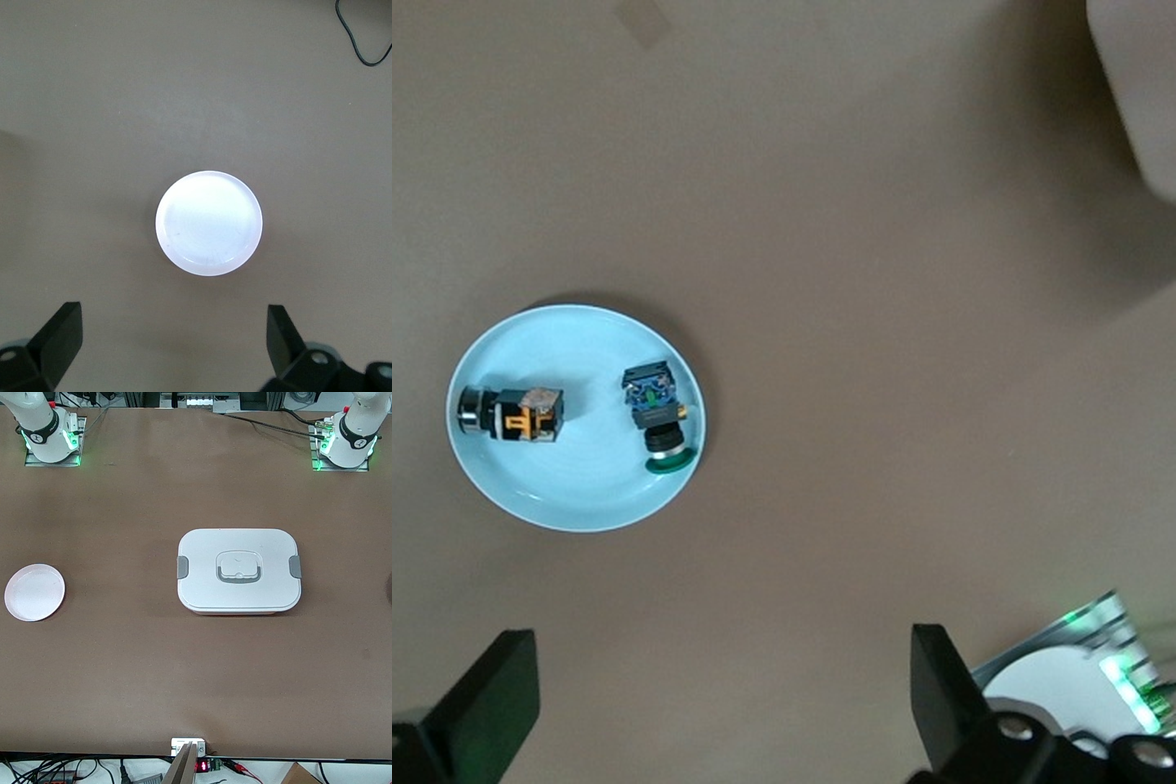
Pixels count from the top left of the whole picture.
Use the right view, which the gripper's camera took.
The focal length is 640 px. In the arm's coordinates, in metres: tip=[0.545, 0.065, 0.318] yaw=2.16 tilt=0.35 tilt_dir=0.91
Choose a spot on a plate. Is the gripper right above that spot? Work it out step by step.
Plate: at (576, 478)
Going straight down, the gripper lands at: (700, 303)
Error right in the image ~ -0.108 m
Error up in the image ~ -0.136 m
Image right, in the arm's axes = (cos(yaw), sin(yaw)) = (cos(2.16), sin(2.16)) = (-0.556, 0.831)
Image up, in the arm's axes = (-sin(yaw), cos(yaw)) = (-0.831, -0.556)
Move = error right * image right + error up * image up = -0.108 * (-0.556, 0.831) + (-0.136) * (-0.831, -0.556) = (0.173, -0.014) m
New position = tip + move = (0.545, 0.065) + (0.173, -0.014) = (0.718, 0.051) m
Length of the move = sqrt(0.173**2 + (-0.014)**2) = 0.174 m
Lined up (within 0.02 m)? 0.174 >= 0.02, so no
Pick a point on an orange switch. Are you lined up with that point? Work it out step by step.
Orange switch: at (514, 414)
Going straight down, the gripper lands at: (700, 303)
Error right in the image ~ -0.135 m
Error up in the image ~ -0.062 m
Image right, in the arm's axes = (cos(yaw), sin(yaw)) = (cos(2.16), sin(2.16)) = (-0.556, 0.831)
Image up, in the arm's axes = (-sin(yaw), cos(yaw)) = (-0.831, -0.556)
Move = error right * image right + error up * image up = -0.135 * (-0.556, 0.831) + (-0.062) * (-0.831, -0.556) = (0.127, -0.078) m
New position = tip + move = (0.545, 0.065) + (0.127, -0.078) = (0.672, -0.013) m
Length of the move = sqrt(0.127**2 + (-0.078)**2) = 0.149 m
Lined up (within 0.02 m)? 0.149 >= 0.02, so no
